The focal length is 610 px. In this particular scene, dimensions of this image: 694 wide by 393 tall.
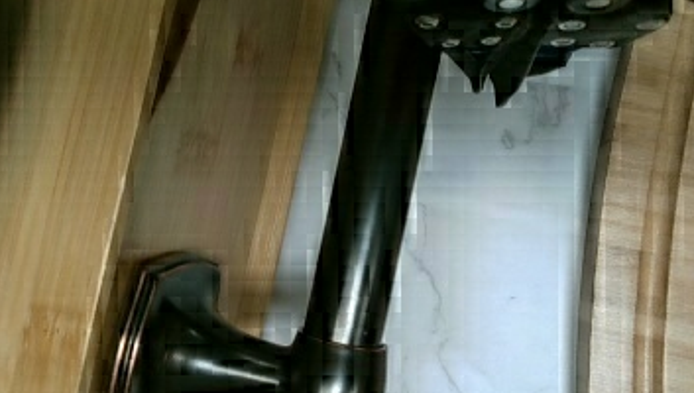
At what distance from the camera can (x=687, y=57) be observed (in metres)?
0.218

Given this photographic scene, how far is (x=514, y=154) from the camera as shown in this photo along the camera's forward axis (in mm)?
234

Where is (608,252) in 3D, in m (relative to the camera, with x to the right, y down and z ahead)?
(0.096, 0.021, 0.220)

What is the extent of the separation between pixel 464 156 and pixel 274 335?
10.4 cm

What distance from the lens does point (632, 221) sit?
219mm

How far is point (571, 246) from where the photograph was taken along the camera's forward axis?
227 millimetres

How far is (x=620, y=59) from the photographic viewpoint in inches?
8.96

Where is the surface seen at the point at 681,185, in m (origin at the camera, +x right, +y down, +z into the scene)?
(0.121, -0.004, 0.217)

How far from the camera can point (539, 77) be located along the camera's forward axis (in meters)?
0.234

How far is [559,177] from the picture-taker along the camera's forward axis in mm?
230

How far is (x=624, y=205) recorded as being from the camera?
22.0 centimetres

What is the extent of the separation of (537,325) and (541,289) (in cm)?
1.3

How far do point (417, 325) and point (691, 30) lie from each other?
14.9 cm

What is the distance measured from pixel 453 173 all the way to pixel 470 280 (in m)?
0.042

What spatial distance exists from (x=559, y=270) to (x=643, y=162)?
0.050m

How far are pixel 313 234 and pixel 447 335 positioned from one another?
65 millimetres

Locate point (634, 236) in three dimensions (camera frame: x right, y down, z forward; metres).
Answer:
(0.105, 0.015, 0.219)

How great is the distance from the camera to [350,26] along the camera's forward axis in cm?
24.5
